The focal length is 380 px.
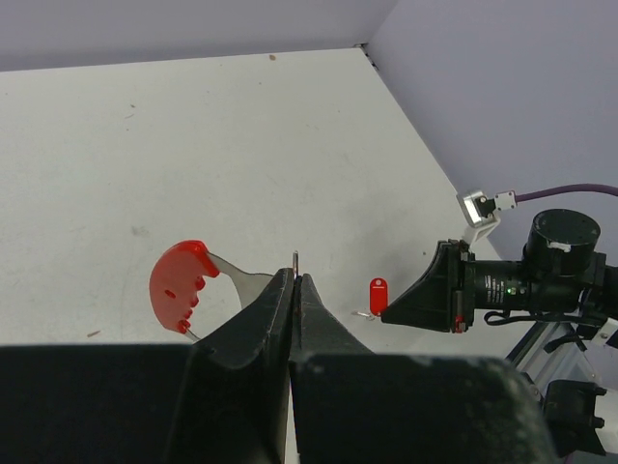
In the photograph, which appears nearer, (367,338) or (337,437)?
(337,437)

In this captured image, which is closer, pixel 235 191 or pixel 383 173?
pixel 235 191

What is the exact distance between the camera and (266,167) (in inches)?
23.71

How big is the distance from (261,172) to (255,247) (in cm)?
12.9

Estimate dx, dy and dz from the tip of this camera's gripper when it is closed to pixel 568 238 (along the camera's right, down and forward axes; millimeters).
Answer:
(258, -15, 215)

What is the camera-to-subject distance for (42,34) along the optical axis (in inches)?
18.41

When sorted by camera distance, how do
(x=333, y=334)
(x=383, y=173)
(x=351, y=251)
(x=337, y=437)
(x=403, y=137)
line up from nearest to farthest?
(x=337, y=437) < (x=333, y=334) < (x=351, y=251) < (x=383, y=173) < (x=403, y=137)

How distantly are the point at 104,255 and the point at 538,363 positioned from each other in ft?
2.476

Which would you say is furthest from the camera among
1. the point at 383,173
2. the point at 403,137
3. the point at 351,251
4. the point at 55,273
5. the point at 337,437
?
the point at 403,137

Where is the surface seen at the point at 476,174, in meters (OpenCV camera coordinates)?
(0.369, -0.134, 0.822)

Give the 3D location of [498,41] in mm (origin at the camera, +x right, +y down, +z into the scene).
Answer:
(358, -365, 702)

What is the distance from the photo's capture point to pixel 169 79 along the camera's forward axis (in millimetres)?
585

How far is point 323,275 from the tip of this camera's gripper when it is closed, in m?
0.421

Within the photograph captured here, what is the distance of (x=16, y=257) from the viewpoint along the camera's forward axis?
40.1 cm

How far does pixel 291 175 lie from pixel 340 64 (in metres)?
0.339

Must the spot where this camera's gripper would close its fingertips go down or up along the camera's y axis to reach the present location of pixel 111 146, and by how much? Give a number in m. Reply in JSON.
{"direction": "up", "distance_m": 0.136}

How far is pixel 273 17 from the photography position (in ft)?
2.161

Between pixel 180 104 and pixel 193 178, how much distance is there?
0.425ft

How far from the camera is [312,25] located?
73.3cm

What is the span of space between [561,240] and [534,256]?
0.103ft

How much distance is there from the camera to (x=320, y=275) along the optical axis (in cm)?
56.5

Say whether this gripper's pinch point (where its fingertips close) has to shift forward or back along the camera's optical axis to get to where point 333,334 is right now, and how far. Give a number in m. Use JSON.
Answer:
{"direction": "back", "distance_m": 0.064}

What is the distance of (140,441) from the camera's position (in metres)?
0.029

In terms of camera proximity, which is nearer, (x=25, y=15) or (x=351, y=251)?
(x=25, y=15)

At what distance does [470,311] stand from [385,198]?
0.323 meters

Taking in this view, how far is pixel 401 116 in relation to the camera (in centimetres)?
82.8

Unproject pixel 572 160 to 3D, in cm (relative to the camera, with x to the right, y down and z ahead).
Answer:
(48.1, -13.7, 68.1)
